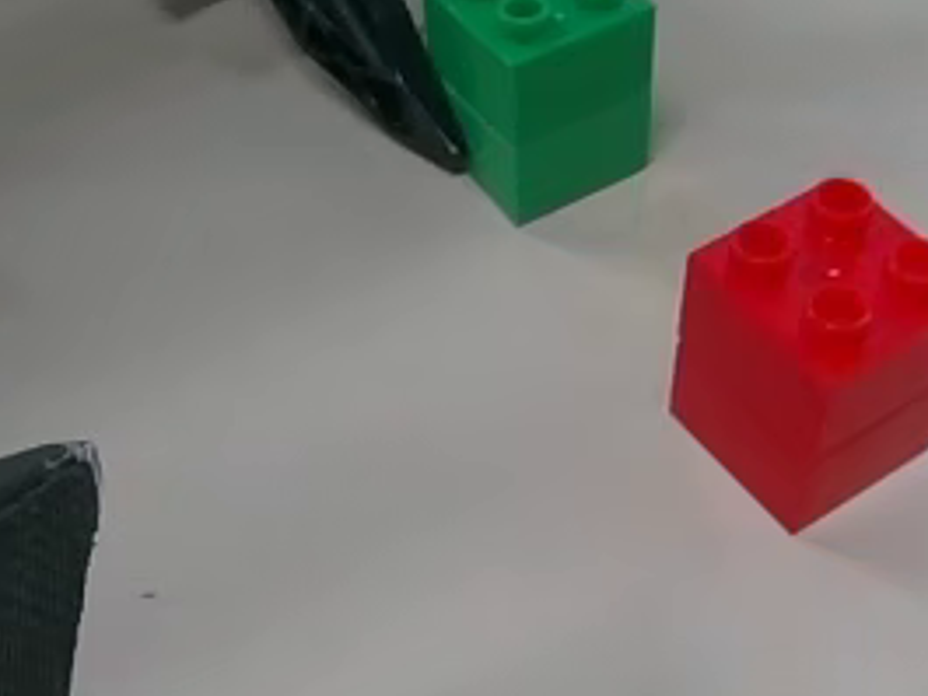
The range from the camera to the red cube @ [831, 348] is 18.8 centimeters.
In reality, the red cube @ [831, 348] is 4.7 centimeters wide.
